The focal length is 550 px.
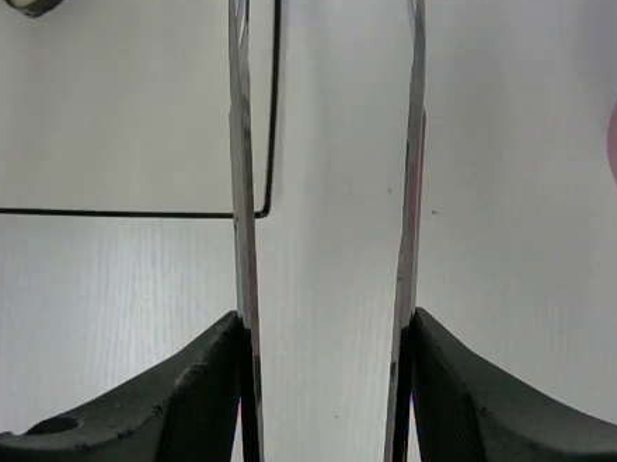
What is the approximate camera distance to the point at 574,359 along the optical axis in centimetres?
33.1

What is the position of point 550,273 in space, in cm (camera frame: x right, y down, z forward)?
(14.7, 2.6, 32.7)

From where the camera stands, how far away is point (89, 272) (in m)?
0.306

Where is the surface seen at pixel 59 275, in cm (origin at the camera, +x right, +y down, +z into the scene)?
(-13.7, 2.5, 30.5)

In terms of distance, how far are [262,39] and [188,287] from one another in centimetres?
14.2

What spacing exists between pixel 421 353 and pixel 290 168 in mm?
202

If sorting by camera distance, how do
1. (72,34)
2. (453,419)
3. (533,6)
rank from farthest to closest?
(533,6) > (72,34) > (453,419)

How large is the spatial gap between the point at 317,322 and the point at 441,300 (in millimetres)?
74

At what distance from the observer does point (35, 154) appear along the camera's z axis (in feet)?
0.968

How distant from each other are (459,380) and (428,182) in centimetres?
23.5

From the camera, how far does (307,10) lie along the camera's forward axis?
30.6 cm

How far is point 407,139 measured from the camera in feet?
1.035

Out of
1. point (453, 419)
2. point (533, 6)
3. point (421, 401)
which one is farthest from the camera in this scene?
point (533, 6)

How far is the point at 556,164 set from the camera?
1.059ft

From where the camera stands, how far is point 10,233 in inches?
11.89

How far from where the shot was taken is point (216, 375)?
0.110m

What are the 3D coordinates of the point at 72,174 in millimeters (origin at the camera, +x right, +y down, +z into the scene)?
(-126, -30, 297)

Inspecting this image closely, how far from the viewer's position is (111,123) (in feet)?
0.976

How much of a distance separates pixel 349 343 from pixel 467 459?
241 millimetres

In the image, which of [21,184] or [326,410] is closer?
[21,184]

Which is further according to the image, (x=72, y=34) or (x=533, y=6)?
(x=533, y=6)

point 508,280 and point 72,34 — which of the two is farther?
point 508,280

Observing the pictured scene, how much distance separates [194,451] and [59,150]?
9.71 inches
